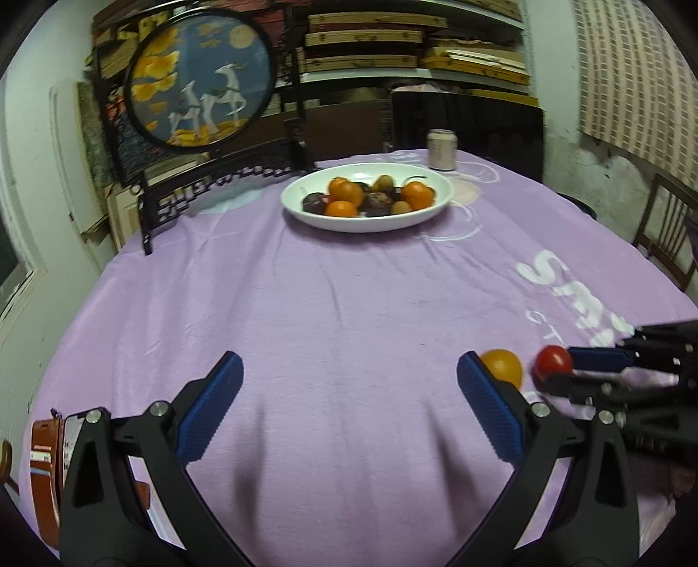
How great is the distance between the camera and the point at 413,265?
272mm

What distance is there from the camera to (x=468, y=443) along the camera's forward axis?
0.125m

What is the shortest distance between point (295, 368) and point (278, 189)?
424 mm

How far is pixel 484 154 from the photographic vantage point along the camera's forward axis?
1157mm

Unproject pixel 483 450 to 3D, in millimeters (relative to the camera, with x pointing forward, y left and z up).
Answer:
(119, -79, -103)

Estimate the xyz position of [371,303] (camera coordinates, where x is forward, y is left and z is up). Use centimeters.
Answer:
(23.2, -1.9, -2.4)

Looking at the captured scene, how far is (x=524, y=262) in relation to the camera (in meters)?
0.255

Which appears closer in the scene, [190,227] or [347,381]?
[347,381]

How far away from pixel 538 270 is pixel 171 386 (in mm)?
372

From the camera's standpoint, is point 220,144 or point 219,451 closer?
point 219,451

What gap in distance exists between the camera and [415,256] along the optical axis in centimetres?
28.2

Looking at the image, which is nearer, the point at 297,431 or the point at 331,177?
the point at 297,431

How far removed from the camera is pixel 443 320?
0.208m

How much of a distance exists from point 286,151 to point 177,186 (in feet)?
0.794

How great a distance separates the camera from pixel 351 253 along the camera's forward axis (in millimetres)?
298

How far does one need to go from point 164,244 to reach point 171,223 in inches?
3.32

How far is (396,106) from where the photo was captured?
3.259 feet

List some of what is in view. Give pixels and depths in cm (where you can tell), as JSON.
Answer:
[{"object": "phone", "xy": [72, 436]}, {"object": "white oval dish", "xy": [301, 209]}, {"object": "yellow-orange fruit", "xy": [502, 367], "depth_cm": 13.5}, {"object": "drink can", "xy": [442, 149], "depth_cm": 50.6}]
